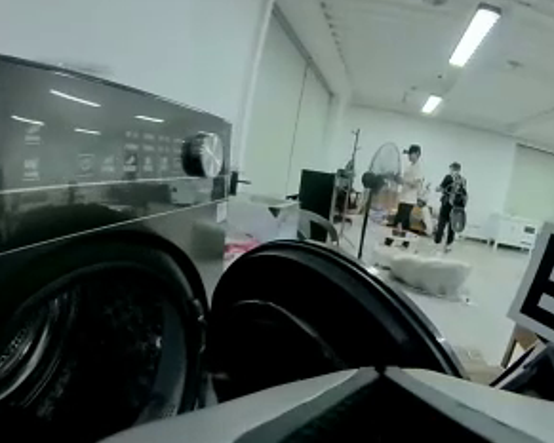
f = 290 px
Prompt: Which one is deeper in the image, the point at (389, 120) or the point at (349, 33)?
Response: the point at (389, 120)

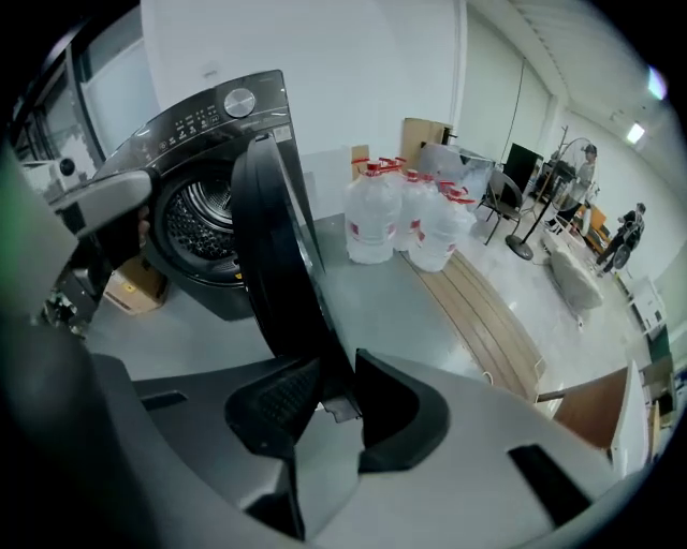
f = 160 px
Prompt: Which one is deeper in the image, the point at (342, 178) or the point at (438, 287)?
Response: the point at (342, 178)

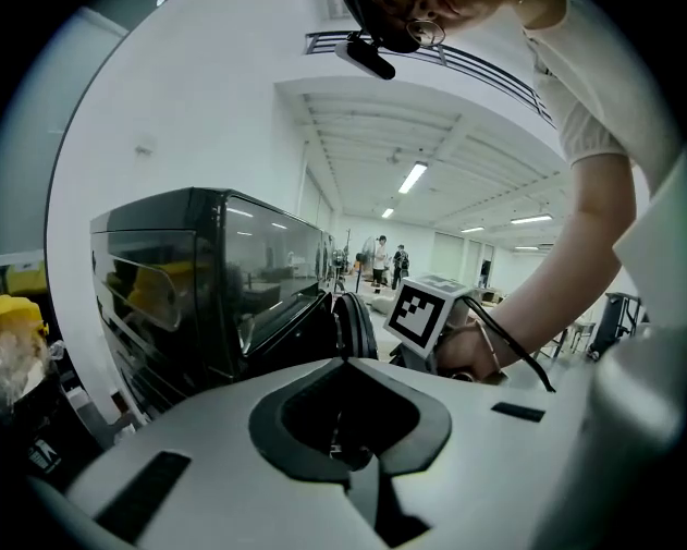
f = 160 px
Prompt: Which one is deeper in the image, the point at (441, 174) or the point at (424, 242)?
Response: the point at (424, 242)

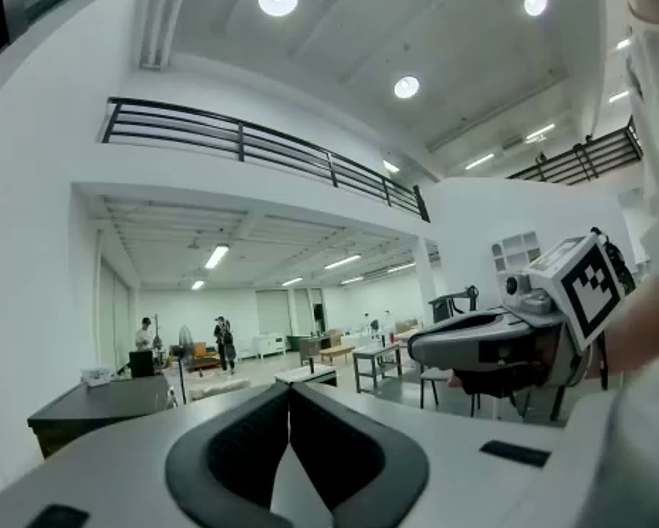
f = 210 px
Prompt: Which one is deeper in the image, the point at (218, 388) or the point at (139, 172)?
Response: the point at (218, 388)

